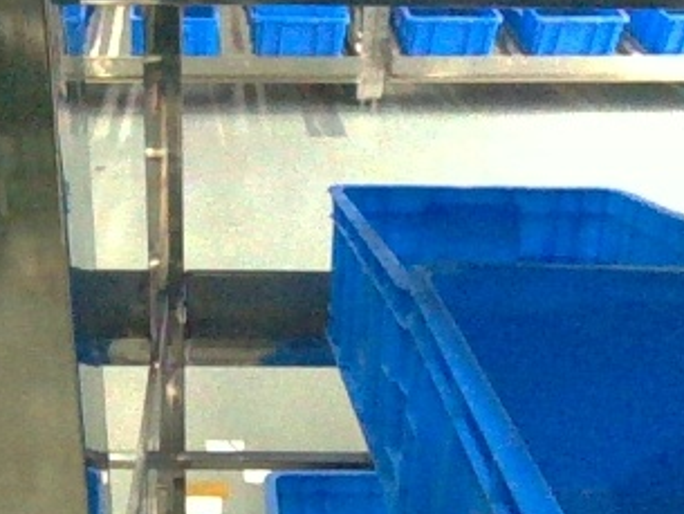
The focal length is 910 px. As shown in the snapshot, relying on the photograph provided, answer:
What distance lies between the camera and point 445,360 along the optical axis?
1.487 feet

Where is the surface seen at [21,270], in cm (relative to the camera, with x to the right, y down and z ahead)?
(-6.3, 0.3, 17.2)

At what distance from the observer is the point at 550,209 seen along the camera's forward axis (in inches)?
40.95

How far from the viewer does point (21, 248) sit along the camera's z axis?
17.1 centimetres

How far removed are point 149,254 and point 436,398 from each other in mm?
539

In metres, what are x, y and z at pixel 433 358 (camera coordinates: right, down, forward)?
(0.047, 0.053, 0.480)

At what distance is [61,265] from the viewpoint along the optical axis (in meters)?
0.174

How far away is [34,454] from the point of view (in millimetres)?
190

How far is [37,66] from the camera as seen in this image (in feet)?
0.518

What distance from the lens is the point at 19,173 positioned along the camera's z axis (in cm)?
16.5

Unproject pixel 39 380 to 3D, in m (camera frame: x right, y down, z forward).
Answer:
(-0.063, 0.026, 0.183)

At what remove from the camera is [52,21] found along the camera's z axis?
0.168 m

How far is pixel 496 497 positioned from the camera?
357 mm

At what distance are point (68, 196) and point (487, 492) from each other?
0.793 feet
